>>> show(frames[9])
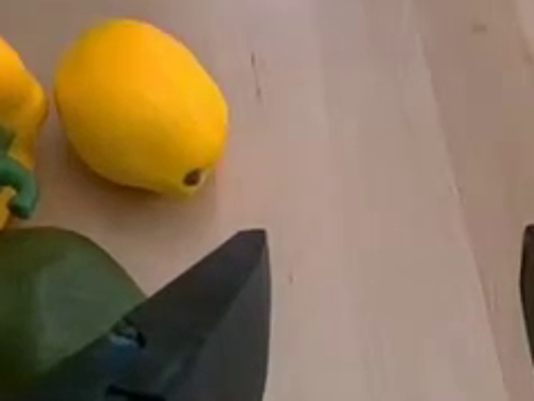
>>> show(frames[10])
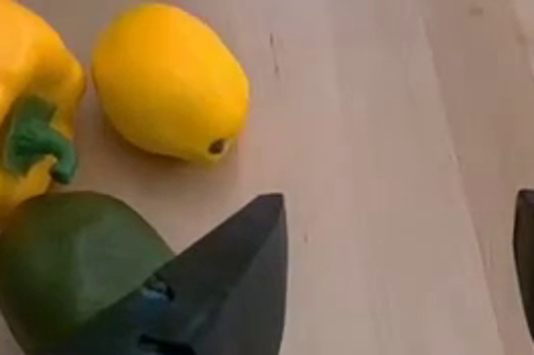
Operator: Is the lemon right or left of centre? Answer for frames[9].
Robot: left
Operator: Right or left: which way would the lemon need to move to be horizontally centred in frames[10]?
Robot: right
